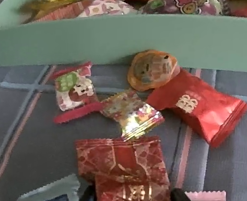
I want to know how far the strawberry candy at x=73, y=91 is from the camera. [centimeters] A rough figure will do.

24cm.

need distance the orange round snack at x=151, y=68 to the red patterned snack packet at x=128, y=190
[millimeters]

124mm.

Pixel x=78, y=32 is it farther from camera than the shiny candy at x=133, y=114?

Yes.

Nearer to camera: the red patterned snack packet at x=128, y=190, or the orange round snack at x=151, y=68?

The red patterned snack packet.

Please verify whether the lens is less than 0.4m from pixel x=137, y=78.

Yes.

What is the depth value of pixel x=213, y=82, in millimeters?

226mm.

